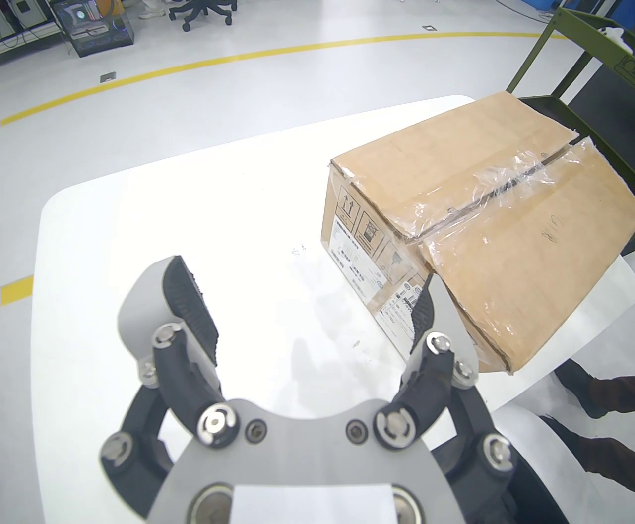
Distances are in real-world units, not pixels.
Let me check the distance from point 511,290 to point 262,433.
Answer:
about 0.220 m
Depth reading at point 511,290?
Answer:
about 0.187 m
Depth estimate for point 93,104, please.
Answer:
about 1.471 m
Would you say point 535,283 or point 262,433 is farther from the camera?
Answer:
point 535,283
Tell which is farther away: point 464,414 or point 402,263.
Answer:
point 402,263
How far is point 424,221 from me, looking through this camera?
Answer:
about 0.214 m
